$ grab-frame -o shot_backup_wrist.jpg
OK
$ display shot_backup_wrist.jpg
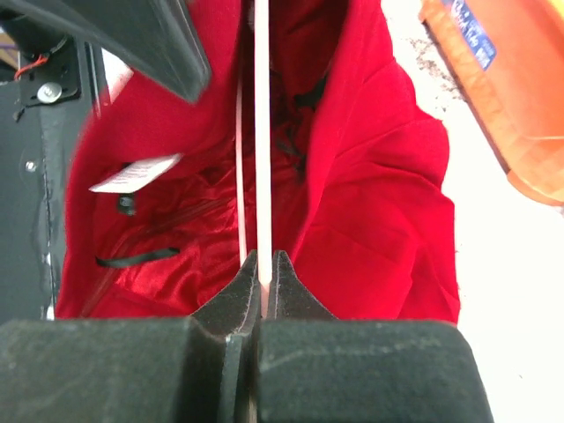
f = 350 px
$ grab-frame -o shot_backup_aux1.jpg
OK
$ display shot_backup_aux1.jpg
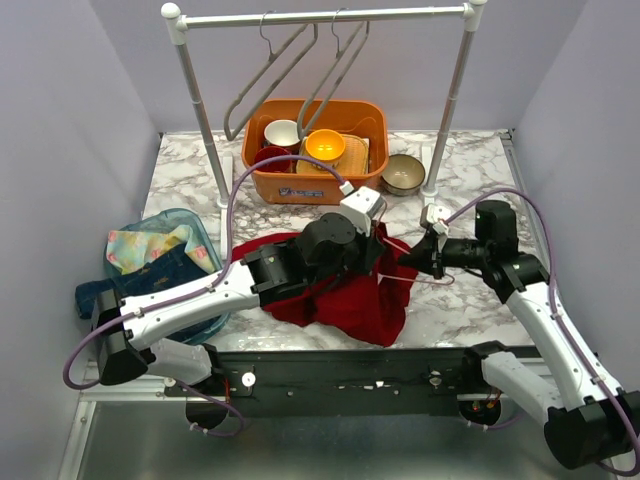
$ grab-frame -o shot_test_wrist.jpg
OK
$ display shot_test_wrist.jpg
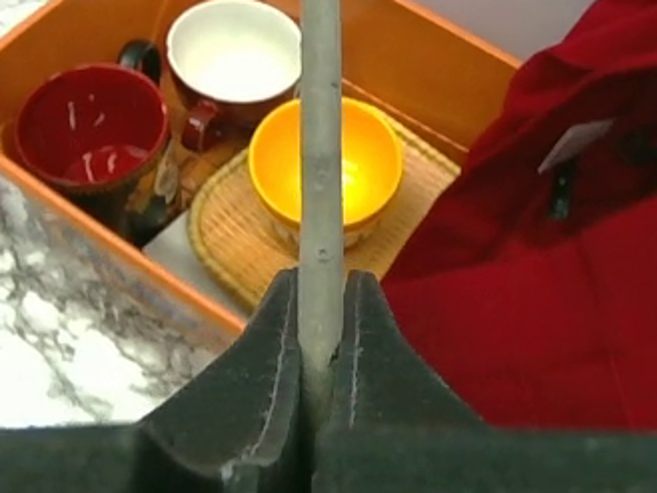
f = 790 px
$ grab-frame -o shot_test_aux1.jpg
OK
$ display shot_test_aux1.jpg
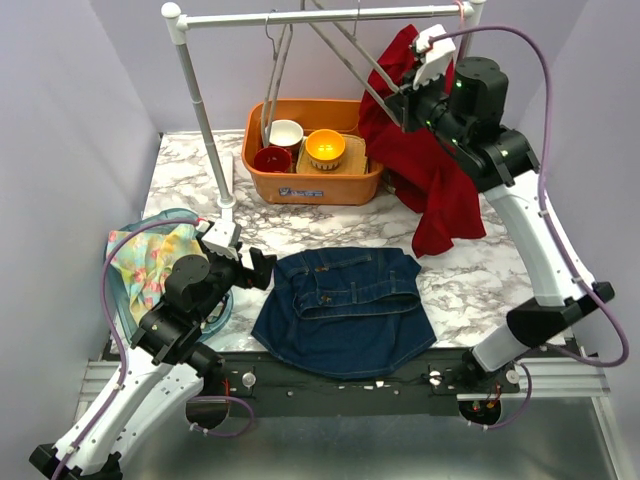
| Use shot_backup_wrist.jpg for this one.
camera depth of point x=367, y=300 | 0.28 m |
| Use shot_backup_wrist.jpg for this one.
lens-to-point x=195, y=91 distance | 0.09 m |
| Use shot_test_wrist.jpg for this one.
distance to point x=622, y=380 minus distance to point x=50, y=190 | -0.23 m |
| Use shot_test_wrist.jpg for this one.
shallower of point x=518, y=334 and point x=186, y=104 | point x=518, y=334 |
